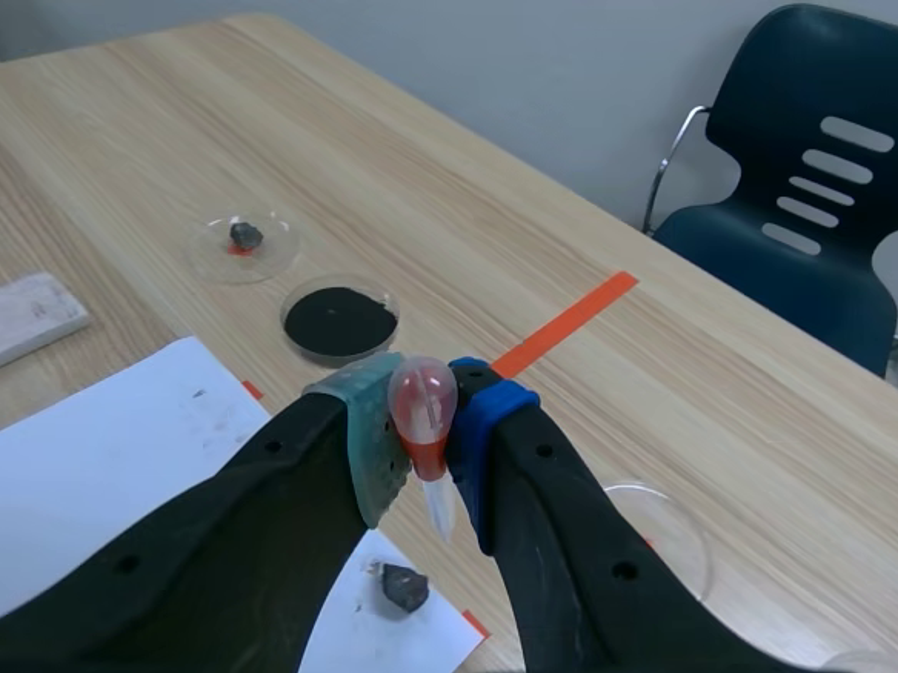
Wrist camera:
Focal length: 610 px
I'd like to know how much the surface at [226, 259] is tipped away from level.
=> approximately 0 degrees
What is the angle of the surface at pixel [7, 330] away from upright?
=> approximately 88 degrees
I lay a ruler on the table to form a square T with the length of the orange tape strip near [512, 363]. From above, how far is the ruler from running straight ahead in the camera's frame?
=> approximately 43 degrees
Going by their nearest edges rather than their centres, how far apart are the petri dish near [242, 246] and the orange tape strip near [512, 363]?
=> approximately 196 mm
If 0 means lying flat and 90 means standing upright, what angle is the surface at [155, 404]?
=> approximately 1 degree
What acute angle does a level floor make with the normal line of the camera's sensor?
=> approximately 48 degrees
